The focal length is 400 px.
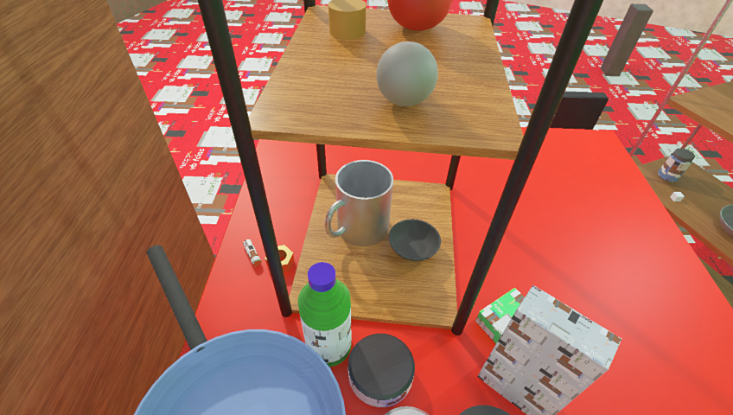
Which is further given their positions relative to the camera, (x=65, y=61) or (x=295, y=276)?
(x=65, y=61)

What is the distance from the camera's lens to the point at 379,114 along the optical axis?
1.222ft

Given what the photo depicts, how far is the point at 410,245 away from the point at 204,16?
470 millimetres

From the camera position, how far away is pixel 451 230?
27.18 inches

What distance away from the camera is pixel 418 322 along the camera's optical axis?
22.39 inches

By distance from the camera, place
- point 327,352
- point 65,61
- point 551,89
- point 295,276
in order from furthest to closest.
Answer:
point 65,61 > point 295,276 > point 327,352 > point 551,89

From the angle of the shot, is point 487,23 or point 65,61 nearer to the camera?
point 487,23

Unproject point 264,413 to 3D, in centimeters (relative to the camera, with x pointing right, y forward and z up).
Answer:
(-12.4, 48.7, -25.2)

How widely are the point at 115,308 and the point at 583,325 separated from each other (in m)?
0.863

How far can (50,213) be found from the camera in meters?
0.651

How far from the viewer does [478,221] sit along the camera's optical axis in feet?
2.357

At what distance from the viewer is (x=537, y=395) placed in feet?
1.501

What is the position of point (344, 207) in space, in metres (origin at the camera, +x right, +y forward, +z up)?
(-0.034, 0.611, -0.001)

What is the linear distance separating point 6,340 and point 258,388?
397 mm

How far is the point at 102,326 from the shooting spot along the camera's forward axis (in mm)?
791

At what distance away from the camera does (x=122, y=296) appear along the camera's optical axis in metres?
0.852

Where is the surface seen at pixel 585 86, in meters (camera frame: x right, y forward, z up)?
(1.321, 2.397, 0.727)

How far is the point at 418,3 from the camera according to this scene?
45.5cm

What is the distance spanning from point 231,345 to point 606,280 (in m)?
0.576

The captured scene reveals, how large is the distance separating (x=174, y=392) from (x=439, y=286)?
0.383 metres

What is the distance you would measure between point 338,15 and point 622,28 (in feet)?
8.403

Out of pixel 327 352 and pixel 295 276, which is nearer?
pixel 327 352

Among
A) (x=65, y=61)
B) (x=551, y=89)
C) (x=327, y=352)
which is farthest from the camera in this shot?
(x=65, y=61)
